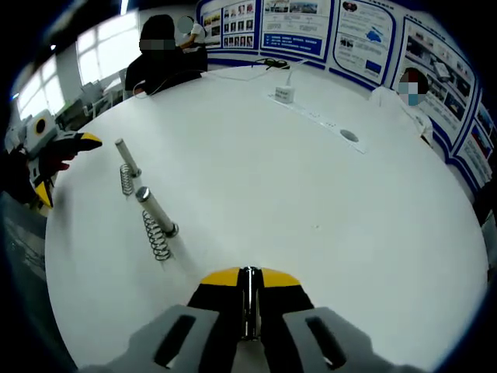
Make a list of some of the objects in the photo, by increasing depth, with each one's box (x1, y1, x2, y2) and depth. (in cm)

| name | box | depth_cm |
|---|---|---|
| metal spring | [142, 211, 172, 261] | 13.0 |
| metal spring | [120, 163, 134, 196] | 17.4 |
| white power strip | [267, 94, 367, 154] | 24.8 |
| white power adapter | [275, 85, 295, 103] | 30.5 |

